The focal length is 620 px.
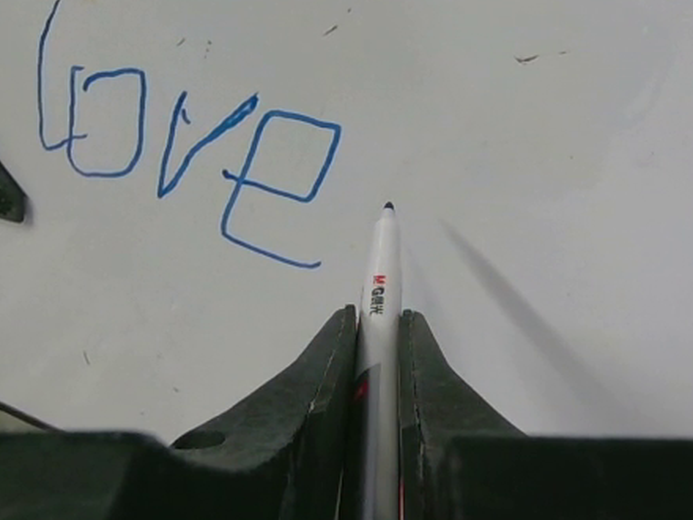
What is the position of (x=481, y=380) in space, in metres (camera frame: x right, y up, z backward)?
(0.054, -0.048, -0.243)

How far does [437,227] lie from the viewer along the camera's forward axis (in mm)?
224

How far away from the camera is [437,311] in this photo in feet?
0.778

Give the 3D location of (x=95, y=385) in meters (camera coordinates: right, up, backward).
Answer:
(-0.120, -0.060, -0.310)

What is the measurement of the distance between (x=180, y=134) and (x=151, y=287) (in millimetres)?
72

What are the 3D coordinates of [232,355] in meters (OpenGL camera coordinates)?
(-0.049, -0.042, -0.277)

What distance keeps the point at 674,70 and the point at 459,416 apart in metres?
0.149

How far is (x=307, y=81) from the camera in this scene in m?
0.217

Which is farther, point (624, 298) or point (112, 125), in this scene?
point (112, 125)

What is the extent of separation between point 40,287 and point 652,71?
27.1cm

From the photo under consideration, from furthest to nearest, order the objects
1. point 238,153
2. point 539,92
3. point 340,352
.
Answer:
point 238,153, point 539,92, point 340,352

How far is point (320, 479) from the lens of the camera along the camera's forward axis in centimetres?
8.6

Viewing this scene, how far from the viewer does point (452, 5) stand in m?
0.192

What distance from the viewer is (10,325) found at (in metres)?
0.313

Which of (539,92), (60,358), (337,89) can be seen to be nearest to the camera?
(539,92)

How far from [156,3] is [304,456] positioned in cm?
19.7

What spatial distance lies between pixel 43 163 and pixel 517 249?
0.197 m

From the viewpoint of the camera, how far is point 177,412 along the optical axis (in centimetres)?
30.0

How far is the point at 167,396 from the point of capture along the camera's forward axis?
298mm

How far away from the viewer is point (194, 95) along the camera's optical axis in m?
0.233

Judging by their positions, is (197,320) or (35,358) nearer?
(197,320)

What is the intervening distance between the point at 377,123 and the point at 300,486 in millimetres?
163

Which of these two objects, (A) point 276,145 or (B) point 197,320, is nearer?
(A) point 276,145
